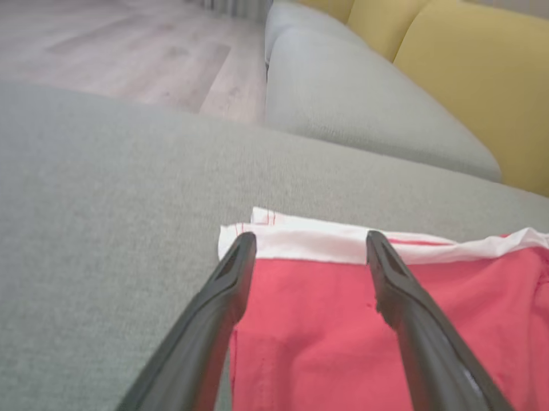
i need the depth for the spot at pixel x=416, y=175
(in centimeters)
36.1
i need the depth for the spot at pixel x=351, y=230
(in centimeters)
22.8
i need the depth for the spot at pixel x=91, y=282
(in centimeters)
16.7
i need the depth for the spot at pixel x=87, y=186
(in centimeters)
22.2
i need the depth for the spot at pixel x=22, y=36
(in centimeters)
140.2
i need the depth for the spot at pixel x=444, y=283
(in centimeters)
19.8
